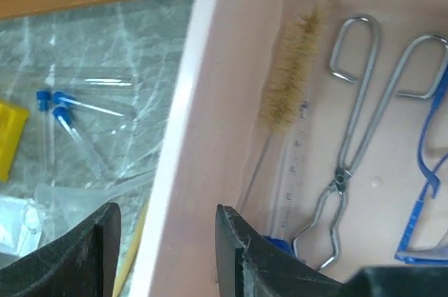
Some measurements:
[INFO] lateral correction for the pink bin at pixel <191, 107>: right 0.009 meters
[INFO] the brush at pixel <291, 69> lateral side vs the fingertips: right
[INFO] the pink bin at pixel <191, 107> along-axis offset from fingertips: 0.067 meters
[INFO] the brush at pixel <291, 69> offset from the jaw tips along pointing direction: 0.149 meters
